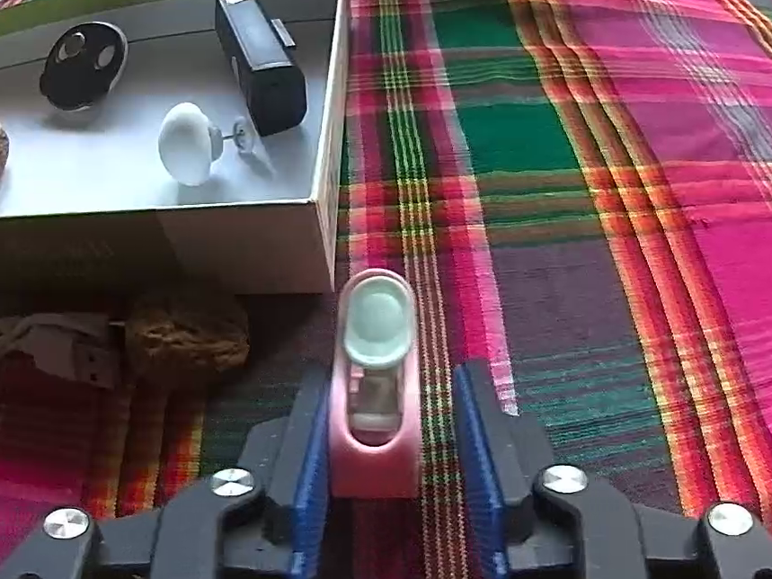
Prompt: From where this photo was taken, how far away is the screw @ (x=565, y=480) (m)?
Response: 0.08 m

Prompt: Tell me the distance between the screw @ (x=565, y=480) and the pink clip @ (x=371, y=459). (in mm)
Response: 40 mm

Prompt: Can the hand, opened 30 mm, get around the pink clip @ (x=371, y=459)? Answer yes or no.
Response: yes

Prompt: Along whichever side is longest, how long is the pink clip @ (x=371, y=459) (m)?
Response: 0.05 m

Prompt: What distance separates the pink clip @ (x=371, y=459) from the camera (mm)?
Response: 101 mm

